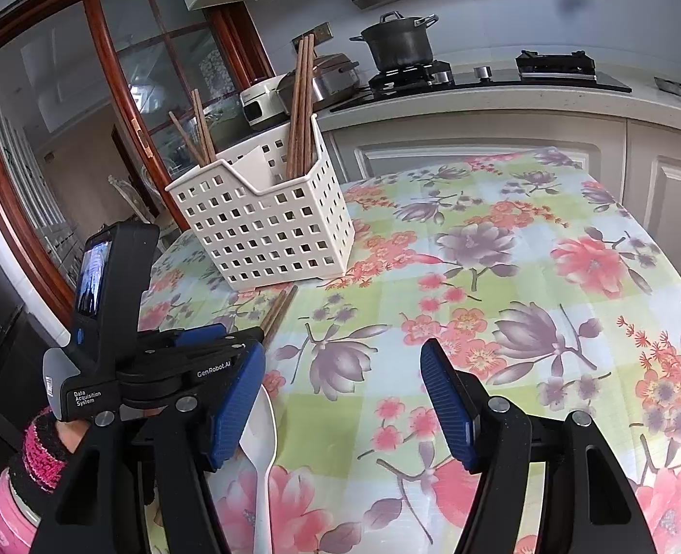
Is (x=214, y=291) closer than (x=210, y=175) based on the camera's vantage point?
No

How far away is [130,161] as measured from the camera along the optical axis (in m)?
4.170

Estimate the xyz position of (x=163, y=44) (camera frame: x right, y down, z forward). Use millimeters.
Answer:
(-930, -1206, 991)

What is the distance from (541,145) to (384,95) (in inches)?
17.57

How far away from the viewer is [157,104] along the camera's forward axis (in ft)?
3.603

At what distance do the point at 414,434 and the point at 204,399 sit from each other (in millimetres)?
124

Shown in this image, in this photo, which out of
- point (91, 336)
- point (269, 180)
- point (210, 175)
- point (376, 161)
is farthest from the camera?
point (376, 161)

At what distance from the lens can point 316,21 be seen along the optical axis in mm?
1021

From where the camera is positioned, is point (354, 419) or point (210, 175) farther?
point (210, 175)

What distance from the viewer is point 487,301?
20.9 cm

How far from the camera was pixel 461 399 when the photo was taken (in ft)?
0.255

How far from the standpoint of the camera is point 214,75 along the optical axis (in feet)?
4.211

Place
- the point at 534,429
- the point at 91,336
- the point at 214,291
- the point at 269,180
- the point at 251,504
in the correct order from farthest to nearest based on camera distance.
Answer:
the point at 214,291
the point at 269,180
the point at 251,504
the point at 91,336
the point at 534,429

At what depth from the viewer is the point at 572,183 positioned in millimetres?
284

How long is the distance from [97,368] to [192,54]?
1755 millimetres

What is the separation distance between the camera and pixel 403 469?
0.453 ft

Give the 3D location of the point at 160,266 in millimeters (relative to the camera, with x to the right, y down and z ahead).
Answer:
(-370, -21, 537)

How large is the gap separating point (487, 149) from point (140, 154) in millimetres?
1394

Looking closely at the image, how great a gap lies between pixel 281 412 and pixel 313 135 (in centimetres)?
24.4

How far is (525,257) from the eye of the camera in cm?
22.6

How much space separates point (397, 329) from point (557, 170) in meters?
0.337

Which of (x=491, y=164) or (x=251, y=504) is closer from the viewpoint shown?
(x=251, y=504)

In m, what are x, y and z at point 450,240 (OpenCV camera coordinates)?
(0.109, -0.036, 0.281)
